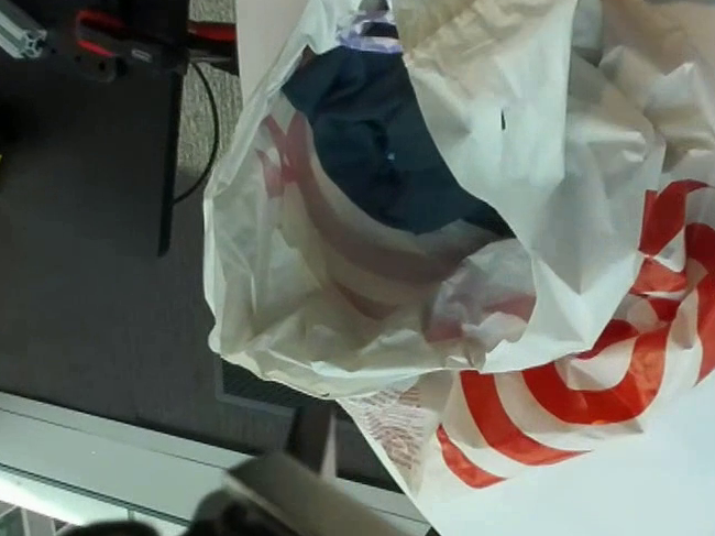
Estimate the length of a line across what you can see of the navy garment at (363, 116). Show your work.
Actual span: about 13.1 cm
Edge pixels: (324, 54), (435, 229)
Span in the image = sqrt((435 - 324)^2 + (229 - 54)^2) = 207 px
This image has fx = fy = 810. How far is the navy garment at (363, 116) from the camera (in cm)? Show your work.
Depth = focal length * actual span / span in the image = 810 * 13.1 / 207 = 51.3 cm
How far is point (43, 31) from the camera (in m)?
0.65
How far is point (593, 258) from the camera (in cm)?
40.1
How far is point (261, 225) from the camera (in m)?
0.54
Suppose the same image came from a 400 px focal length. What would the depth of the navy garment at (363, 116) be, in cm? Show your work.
Depth = focal length * actual span / span in the image = 400 * 13.1 / 207 = 25.3 cm
